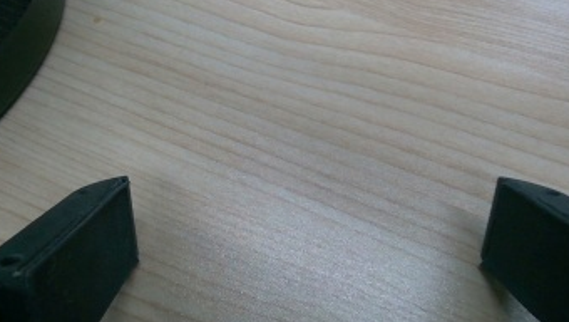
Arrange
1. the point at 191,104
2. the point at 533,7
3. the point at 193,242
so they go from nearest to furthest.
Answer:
1. the point at 193,242
2. the point at 191,104
3. the point at 533,7

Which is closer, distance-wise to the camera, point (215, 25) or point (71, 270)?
point (71, 270)

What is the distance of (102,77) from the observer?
13.0cm

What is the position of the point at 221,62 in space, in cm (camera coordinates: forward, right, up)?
(13.4, -2.3, 3.6)

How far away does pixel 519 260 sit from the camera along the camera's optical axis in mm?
76

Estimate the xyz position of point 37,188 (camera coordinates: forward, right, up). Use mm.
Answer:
(110, -77, -9)

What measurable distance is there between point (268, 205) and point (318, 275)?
0.082 feet

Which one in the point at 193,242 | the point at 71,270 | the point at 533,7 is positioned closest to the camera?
the point at 71,270

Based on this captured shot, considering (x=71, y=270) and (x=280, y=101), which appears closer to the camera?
(x=71, y=270)

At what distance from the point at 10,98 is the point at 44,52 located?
0.022m

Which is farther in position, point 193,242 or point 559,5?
point 559,5

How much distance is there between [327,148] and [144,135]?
0.060 metres

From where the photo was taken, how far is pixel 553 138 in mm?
121

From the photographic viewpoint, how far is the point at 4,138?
0.118 metres

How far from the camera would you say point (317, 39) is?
0.460 feet

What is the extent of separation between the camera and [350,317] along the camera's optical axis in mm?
95

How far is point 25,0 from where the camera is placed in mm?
122

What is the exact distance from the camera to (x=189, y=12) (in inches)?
5.75

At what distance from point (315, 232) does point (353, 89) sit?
0.054 metres

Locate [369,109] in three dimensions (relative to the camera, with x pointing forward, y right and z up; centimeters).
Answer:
(12.5, 2.9, 1.7)

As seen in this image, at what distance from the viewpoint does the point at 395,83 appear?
5.15 inches

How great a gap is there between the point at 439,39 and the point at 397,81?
28 mm

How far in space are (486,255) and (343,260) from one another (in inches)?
1.38
